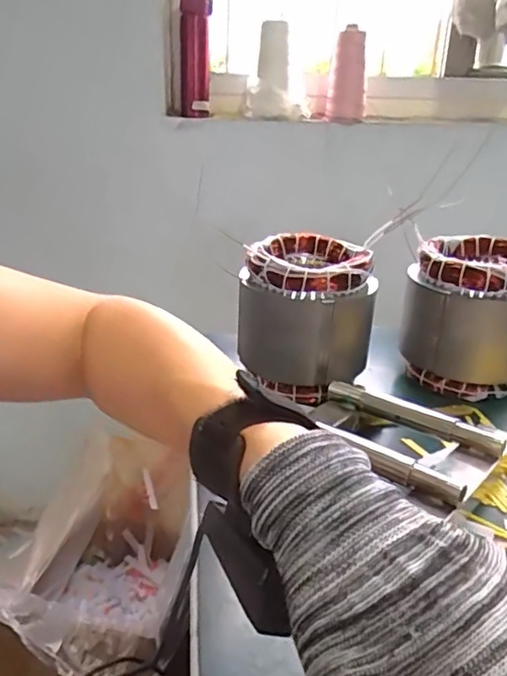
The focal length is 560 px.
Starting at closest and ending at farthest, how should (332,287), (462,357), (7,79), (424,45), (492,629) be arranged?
(492,629)
(332,287)
(462,357)
(424,45)
(7,79)

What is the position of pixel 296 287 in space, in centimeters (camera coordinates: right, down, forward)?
(4.5, -5.3, 58.9)

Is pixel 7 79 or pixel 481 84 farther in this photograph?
pixel 7 79

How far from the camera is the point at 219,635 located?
38.2cm

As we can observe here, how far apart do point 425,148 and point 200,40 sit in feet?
1.53

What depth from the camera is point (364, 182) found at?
113.2 centimetres

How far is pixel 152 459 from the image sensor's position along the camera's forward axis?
1.16m

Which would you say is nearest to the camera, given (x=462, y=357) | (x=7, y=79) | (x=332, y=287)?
(x=332, y=287)

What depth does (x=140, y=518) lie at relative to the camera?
3.605 ft

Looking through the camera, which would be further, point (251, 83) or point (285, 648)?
point (251, 83)

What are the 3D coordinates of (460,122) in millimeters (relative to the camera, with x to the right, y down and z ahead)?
(426, -444, 1167)

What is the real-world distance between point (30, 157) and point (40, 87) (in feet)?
0.86

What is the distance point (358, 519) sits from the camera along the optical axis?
0.603 ft

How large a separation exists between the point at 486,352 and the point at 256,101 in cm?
63.3

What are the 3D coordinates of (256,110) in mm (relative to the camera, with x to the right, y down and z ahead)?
(5, -438, 1076)

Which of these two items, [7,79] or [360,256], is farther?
[7,79]

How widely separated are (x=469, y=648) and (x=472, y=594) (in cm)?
1.7

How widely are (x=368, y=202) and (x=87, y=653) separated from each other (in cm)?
92.0

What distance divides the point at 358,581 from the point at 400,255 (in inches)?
25.26

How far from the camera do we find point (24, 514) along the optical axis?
144.5cm

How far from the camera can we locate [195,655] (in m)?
0.38

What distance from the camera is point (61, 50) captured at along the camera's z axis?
179.9cm

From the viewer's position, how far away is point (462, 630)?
6.05 inches
